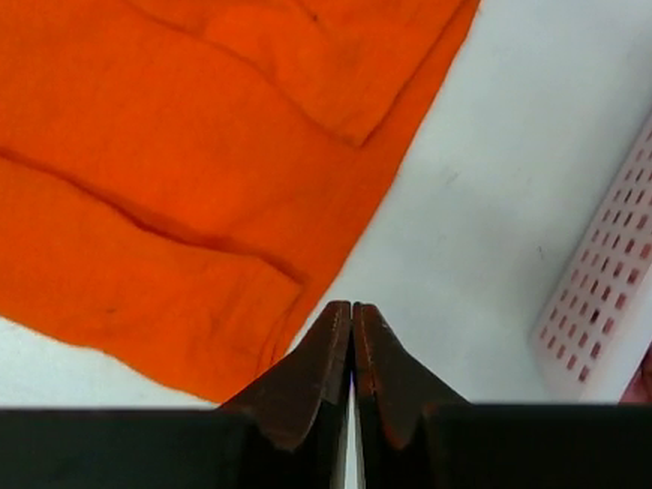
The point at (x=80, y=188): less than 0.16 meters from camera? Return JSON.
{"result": false}
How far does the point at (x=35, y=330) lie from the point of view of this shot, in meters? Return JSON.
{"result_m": 0.264}
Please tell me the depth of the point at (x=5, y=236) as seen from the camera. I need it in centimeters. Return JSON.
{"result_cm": 24.9}
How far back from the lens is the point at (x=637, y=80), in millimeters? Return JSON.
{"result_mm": 279}
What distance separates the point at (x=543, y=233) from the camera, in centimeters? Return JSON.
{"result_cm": 29.1}
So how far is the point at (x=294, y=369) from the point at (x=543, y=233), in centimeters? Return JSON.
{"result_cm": 22.6}
